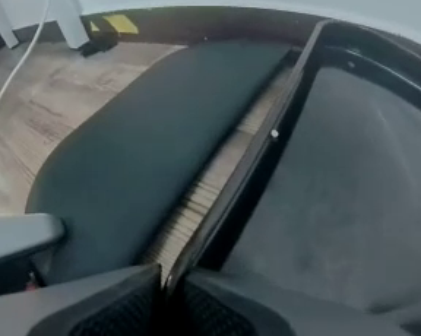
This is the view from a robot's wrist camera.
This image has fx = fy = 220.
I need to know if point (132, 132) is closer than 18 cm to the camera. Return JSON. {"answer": false}
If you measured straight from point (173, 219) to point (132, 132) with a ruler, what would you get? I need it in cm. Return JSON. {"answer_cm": 11.4}
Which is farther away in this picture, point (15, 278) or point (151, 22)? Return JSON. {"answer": "point (151, 22)"}
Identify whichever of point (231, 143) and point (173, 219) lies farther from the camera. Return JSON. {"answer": "point (231, 143)"}
